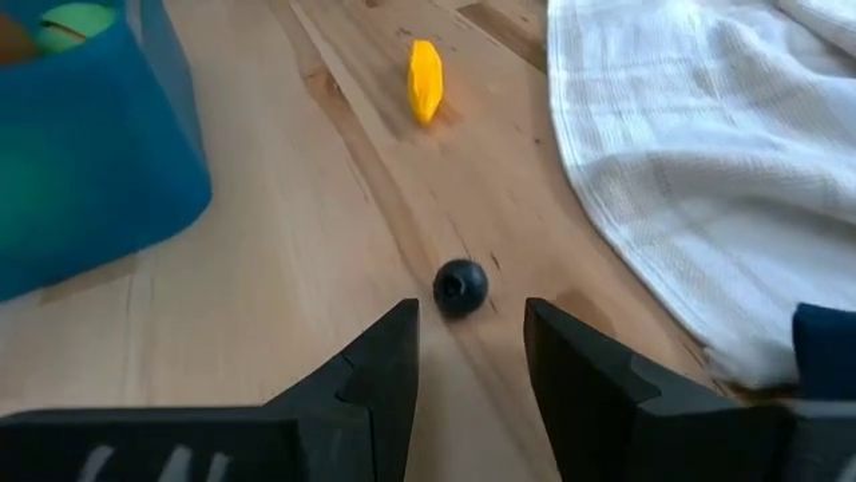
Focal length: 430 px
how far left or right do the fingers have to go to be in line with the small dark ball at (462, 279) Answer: left: 0.4 cm
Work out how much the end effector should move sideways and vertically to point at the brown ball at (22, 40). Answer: left: 17.1 cm, up: 7.0 cm
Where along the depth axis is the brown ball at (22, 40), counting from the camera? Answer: about 16.7 cm
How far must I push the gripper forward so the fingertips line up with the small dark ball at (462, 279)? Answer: about 0.9 cm
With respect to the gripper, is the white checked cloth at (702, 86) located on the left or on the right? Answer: right
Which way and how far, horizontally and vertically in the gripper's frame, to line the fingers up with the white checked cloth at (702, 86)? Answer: right: 10.0 cm, up: 5.3 cm
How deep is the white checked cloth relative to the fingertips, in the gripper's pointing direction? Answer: about 9.5 cm
